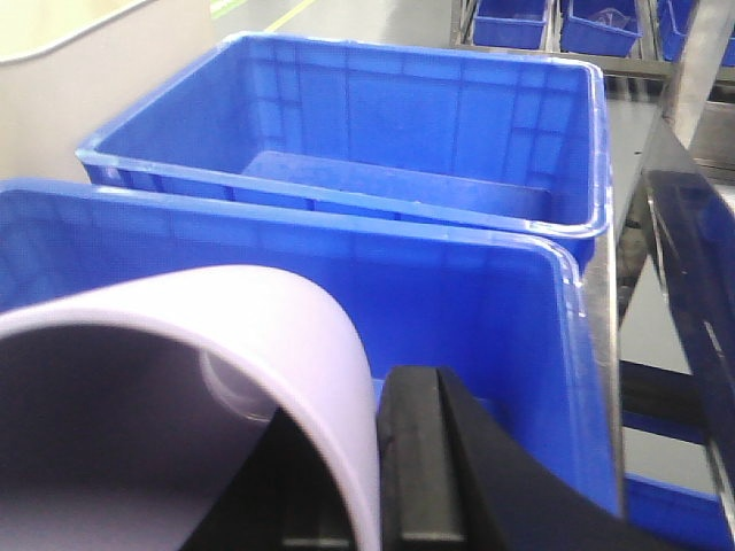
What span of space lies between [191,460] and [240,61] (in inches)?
24.39

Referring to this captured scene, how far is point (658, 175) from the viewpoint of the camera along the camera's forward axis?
2.004 ft

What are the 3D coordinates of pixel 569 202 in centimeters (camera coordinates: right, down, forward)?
(18.5, -4.9, 52.1)

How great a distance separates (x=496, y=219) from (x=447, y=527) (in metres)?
0.35

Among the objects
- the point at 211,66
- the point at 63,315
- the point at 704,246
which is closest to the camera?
the point at 63,315

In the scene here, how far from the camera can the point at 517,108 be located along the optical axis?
2.146ft

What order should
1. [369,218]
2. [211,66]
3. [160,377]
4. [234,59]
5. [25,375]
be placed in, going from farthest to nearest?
[234,59] > [211,66] > [369,218] > [160,377] > [25,375]

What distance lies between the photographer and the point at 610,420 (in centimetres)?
39.5

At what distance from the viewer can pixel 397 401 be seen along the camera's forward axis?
100 mm

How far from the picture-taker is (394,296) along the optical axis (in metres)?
0.42

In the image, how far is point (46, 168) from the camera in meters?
0.53

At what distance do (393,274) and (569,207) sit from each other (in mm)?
204

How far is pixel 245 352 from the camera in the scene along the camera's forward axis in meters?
0.08

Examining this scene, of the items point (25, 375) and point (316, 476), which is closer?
point (316, 476)

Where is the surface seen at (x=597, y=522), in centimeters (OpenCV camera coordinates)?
(2.9, 3.4, 7.2)

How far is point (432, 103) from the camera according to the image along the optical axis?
2.229ft

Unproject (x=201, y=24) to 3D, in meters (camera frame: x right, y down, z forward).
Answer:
(-0.199, -0.281, 0.696)

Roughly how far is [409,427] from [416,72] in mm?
622

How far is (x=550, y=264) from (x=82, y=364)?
29.5cm

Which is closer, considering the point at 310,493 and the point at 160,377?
the point at 310,493

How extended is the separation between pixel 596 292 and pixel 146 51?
20.37 inches

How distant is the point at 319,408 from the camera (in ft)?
0.27

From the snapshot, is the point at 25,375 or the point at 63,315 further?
the point at 25,375
